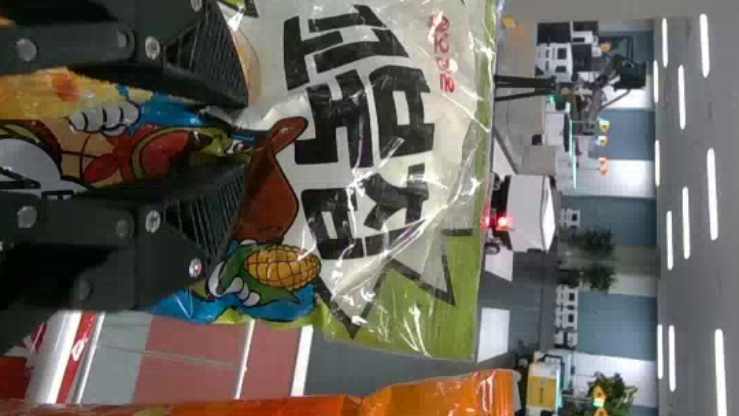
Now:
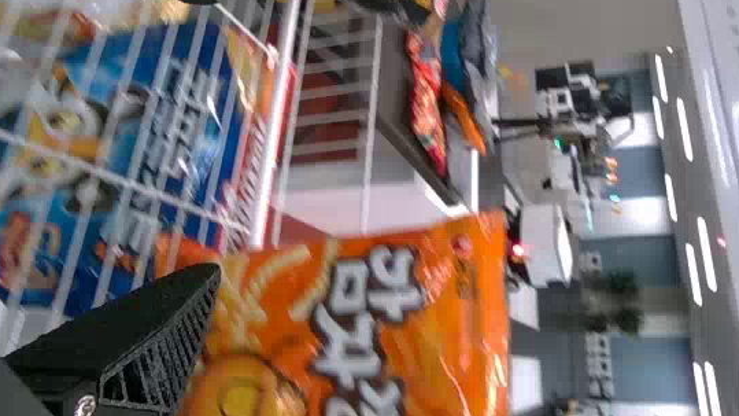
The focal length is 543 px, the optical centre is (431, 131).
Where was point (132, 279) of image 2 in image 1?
out of view
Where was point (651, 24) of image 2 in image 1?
out of view
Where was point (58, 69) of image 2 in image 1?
out of view
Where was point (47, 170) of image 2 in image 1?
out of view
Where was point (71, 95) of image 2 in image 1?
out of view
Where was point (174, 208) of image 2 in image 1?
out of view
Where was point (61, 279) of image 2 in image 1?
out of view
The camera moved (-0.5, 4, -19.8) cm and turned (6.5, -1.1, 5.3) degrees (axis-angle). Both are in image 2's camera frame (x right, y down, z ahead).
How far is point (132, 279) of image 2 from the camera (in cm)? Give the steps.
Same point in image 1: out of view, so can't triangulate
Estimated depth ≈ 37.5 cm
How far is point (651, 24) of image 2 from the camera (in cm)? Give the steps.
Same point in image 1: out of view, so can't triangulate
Estimated depth ≈ 204.5 cm
